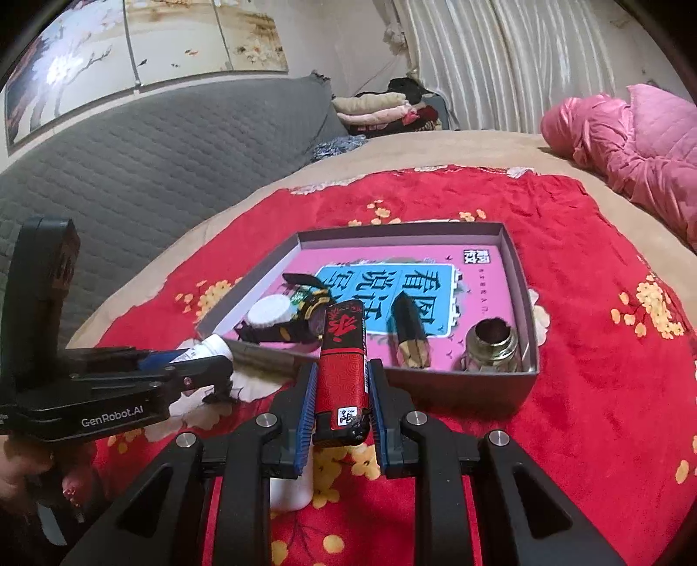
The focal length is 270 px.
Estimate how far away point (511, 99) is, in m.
1.605
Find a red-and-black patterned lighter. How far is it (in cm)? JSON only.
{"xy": [342, 409], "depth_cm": 9.7}
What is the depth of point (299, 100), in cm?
124.9
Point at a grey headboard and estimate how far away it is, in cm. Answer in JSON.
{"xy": [148, 167], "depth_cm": 60.5}
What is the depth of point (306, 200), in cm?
61.3
